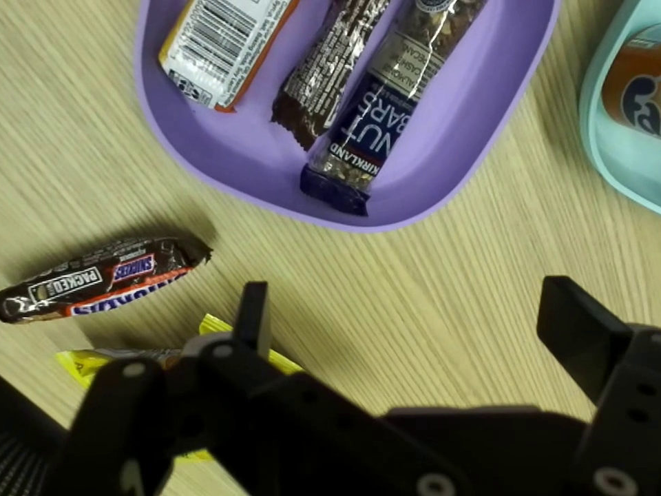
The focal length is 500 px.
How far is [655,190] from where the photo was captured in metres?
0.325

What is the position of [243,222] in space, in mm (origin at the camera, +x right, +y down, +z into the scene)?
(-52, -15, 299)

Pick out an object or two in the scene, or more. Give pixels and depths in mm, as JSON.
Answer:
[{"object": "brown-wrapped bar", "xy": [326, 69], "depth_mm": 232}, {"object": "purple tray", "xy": [251, 162], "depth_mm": 277}, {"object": "barcode", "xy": [223, 52], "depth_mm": 226}, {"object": "Kirkland nut bar", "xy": [370, 124], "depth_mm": 258}]

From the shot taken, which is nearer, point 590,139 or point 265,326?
point 265,326

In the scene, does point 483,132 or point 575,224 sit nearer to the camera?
point 483,132

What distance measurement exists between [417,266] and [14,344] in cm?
26.2

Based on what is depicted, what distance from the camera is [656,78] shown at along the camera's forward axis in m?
0.251

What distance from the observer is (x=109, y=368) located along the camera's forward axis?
105mm

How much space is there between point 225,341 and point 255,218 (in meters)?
0.188

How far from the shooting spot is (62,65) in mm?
243

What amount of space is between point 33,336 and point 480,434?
0.308 m

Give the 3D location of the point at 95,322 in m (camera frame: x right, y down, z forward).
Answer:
(-0.149, 0.047, 0.312)

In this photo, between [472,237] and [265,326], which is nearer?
[265,326]

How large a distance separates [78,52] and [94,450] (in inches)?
8.80

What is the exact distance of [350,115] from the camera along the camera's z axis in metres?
0.259

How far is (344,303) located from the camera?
33.8 centimetres

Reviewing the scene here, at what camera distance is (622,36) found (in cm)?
25.4

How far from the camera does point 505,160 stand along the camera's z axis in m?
0.309
